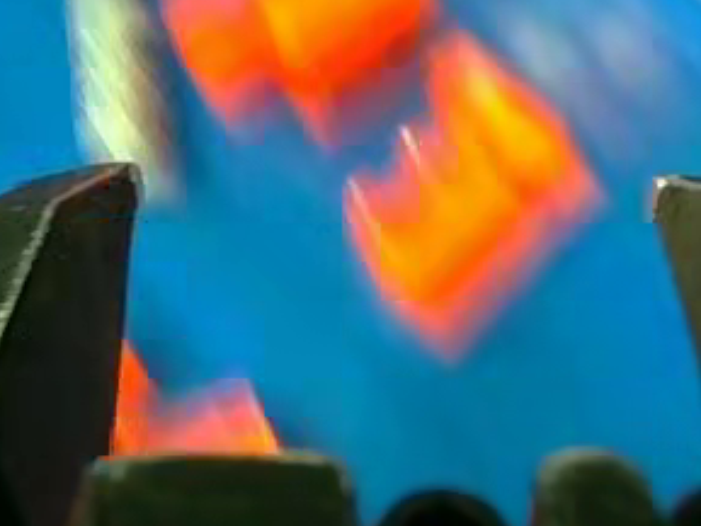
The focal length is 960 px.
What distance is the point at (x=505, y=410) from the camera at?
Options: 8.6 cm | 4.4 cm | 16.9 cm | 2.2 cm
16.9 cm
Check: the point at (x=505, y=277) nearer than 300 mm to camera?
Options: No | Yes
Yes
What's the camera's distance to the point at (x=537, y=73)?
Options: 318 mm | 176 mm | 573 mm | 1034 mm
176 mm
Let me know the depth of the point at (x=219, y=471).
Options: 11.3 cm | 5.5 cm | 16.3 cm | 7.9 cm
5.5 cm
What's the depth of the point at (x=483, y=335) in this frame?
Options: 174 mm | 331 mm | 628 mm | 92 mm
174 mm
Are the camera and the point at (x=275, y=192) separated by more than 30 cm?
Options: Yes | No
No
